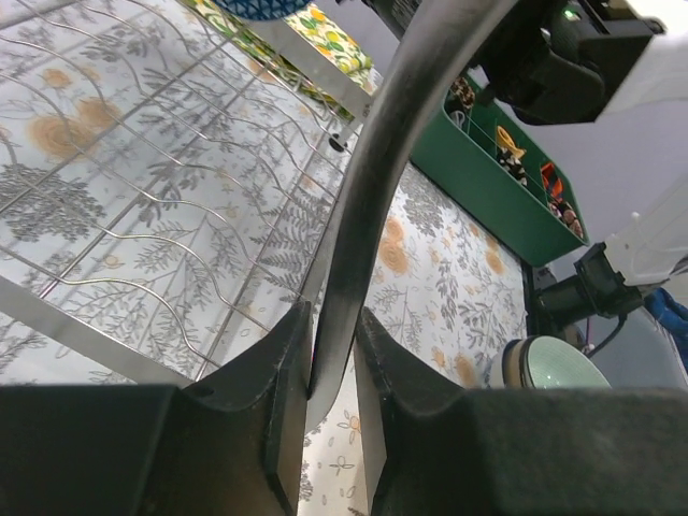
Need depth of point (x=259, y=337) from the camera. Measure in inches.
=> 12.2 inches
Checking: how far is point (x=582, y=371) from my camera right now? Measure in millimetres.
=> 404 millimetres
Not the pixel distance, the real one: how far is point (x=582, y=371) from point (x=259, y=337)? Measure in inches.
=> 12.3 inches
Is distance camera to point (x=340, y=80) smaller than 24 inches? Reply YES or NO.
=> YES
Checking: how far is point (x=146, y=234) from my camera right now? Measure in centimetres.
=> 29.6 centimetres
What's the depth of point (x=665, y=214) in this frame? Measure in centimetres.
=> 44.5 centimetres
